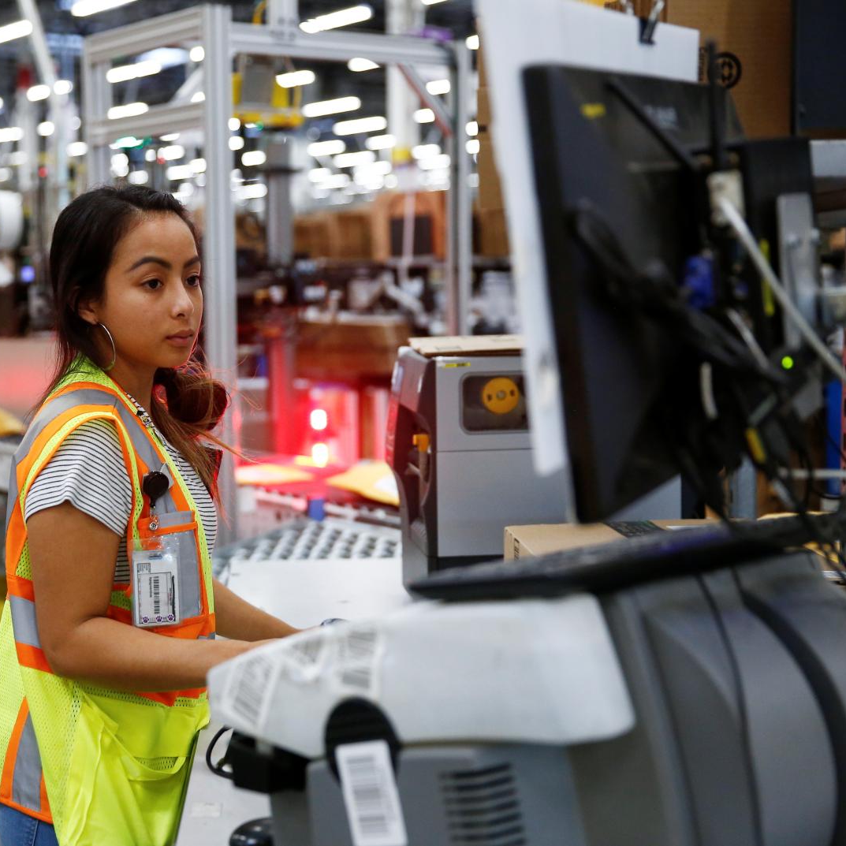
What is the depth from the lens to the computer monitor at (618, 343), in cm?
89.2
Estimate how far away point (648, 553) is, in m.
0.969
